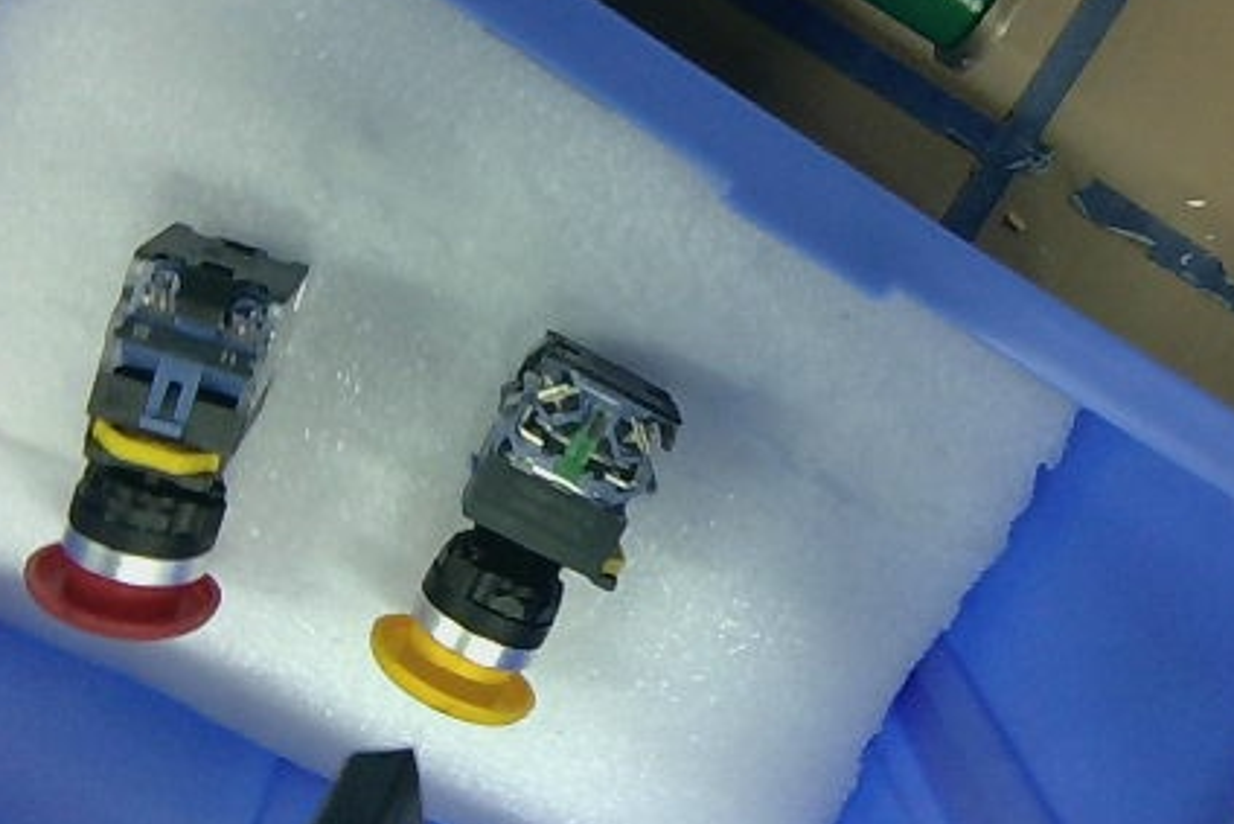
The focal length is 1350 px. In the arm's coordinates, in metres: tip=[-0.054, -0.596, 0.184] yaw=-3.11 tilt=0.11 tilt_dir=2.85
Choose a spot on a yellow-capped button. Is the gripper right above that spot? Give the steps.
Yellow-capped button: at (531, 522)
Going straight down, the gripper lands at: (707, 446)
Error right in the picture ≈ -0.040 m
Error up in the picture ≈ -0.007 m
Picture right, in the arm's axes = (cos(yaw), sin(yaw)) = (cos(-3.11), sin(-3.11)) = (-1.000, -0.032)
Picture up, in the arm's axes = (-sin(yaw), cos(yaw)) = (0.032, -1.000)
Move = error right * picture right + error up * picture up = -0.040 * (-1.000, -0.032) + (-0.007) * (0.032, -1.000) = (0.040, 0.008) m
Goal = tip + move = (-0.054, -0.596) + (0.040, 0.008) = (-0.014, -0.588) m
Length of the move = sqrt(0.040^2 + 0.008^2) = 0.041 m
Lined up (within 0.02 m)? 0.041 >= 0.02, so no
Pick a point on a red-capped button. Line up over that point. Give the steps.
Red-capped button: at (167, 435)
Going straight down, the gripper lands at: (707, 446)
Error right in the picture ≈ -0.109 m
Error up in the picture ≈ 0.017 m
Picture right, in the arm's axes = (cos(yaw), sin(yaw)) = (cos(-3.11), sin(-3.11)) = (-1.000, -0.032)
Picture up, in the arm's axes = (-sin(yaw), cos(yaw)) = (0.032, -1.000)
Move = error right * picture right + error up * picture up = -0.109 * (-1.000, -0.032) + 0.017 * (0.032, -1.000) = (0.110, -0.014) m
Goal = tip + move = (-0.054, -0.596) + (0.110, -0.014) = (0.056, -0.610) m
Length of the move = sqrt(0.110^2 + (-0.014)^2) = 0.111 m
Lined up to begin with (within 0.02 m)? 0.111 >= 0.02, so no
